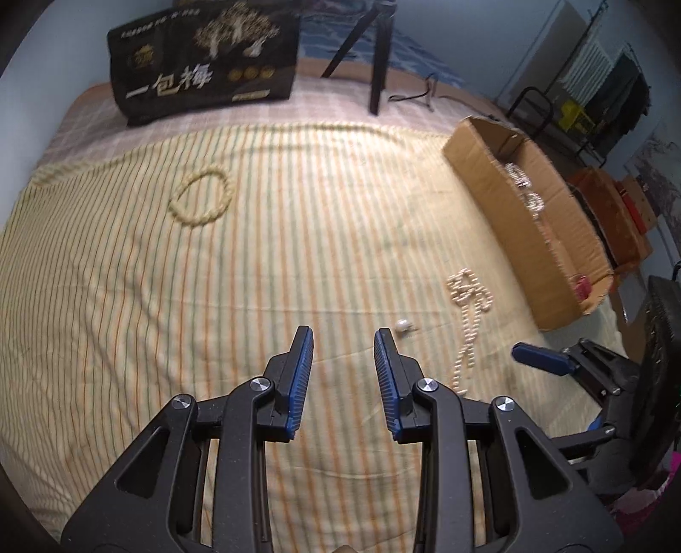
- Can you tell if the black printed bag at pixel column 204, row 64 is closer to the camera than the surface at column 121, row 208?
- Nope.
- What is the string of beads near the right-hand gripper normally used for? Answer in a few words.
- Wearing as jewelry
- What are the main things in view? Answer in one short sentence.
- There is a striped cloth with a pale ring and a beaded string on it, an open box, a black printed bag, a black stand and gripper jaws.
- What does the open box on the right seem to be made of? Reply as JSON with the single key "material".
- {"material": "cardboard"}
